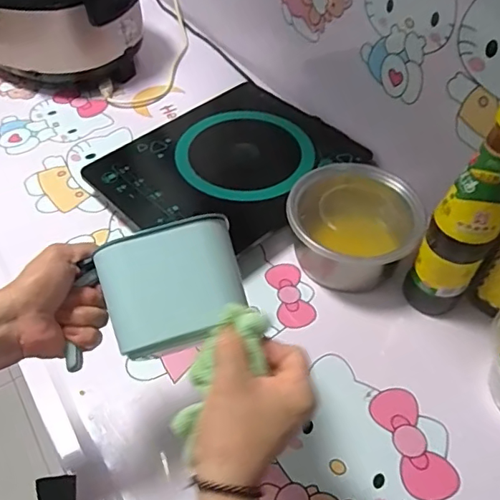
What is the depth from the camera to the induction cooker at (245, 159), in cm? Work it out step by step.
Edges: (82, 177), (372, 155)
Real size across the view ≈ 42.9 cm
Size in pixels = √((372 − 82)² + (177 − 155)²) = 291 px
Focal length ≈ 500 px
Depth = focal length × real size ÷ size in pixels = 500 × 42.9 ÷ 291 = 73.7 cm
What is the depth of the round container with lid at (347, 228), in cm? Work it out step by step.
Edges: (287, 222), (425, 222)
Real size across the view ≈ 17.5 cm
Size in pixels = 425 − 287 = 138 px
Depth = focal length × real size ÷ size in pixels = 500 × 17.5 ÷ 138 = 63.4 cm
